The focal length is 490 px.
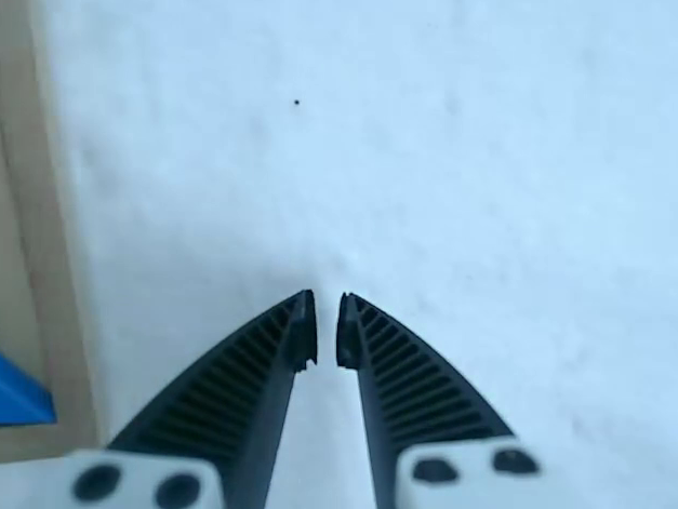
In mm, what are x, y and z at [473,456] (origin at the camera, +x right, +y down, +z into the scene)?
(21, 31, 75)

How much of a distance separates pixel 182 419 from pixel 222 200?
6.8 cm

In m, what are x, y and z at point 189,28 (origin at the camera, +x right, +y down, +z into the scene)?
(-0.039, -0.059, 0.130)

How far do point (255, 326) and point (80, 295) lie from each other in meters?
0.055

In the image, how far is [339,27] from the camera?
0.136 m

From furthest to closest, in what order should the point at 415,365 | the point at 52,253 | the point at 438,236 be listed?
the point at 438,236
the point at 52,253
the point at 415,365

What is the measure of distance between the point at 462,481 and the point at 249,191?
0.096 meters

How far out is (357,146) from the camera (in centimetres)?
14.4

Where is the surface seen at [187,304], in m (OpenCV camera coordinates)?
(-0.044, 0.015, 0.144)

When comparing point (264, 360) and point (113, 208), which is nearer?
point (264, 360)

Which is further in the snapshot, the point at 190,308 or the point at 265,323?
the point at 190,308

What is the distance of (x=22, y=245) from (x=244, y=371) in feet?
0.236

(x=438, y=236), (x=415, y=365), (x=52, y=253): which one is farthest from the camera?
(x=438, y=236)

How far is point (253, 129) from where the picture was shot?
13.7cm

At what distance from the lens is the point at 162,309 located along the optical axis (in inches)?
5.61

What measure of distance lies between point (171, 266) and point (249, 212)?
2.7 cm

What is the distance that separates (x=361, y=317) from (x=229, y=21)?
8.6 centimetres

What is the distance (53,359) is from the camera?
0.133 meters

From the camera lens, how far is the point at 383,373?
100 mm

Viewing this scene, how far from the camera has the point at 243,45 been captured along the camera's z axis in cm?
13.3

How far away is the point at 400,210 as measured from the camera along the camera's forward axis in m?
0.149

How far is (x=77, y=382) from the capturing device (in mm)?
136
